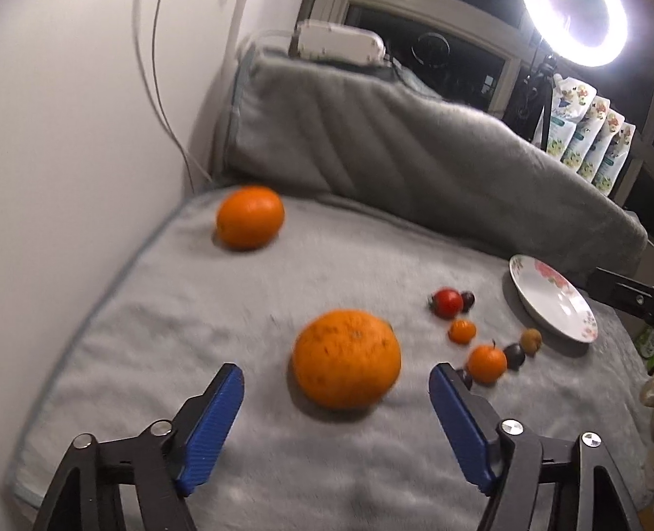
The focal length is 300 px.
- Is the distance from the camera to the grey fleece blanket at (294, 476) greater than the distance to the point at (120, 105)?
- No
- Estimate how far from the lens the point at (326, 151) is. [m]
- 0.394 m or so.
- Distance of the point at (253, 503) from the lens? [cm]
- Roughly 12.6 cm.
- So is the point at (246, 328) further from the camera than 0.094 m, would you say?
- Yes
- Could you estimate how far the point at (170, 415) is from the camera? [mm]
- About 155 mm from the camera.
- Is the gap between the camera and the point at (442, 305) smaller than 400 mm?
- Yes
